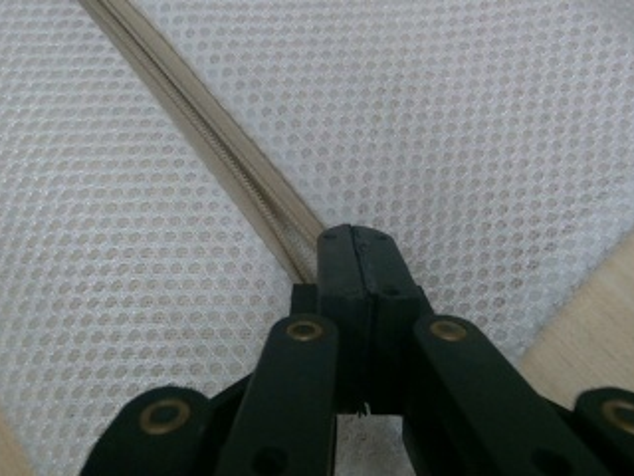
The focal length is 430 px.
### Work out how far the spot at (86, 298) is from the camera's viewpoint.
around 0.12 m

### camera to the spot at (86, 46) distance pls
around 0.14 m

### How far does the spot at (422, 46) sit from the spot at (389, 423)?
around 0.11 m

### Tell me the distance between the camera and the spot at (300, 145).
around 0.13 m

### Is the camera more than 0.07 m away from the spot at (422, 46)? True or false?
true

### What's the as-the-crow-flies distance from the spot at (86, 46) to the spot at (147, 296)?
around 0.09 m

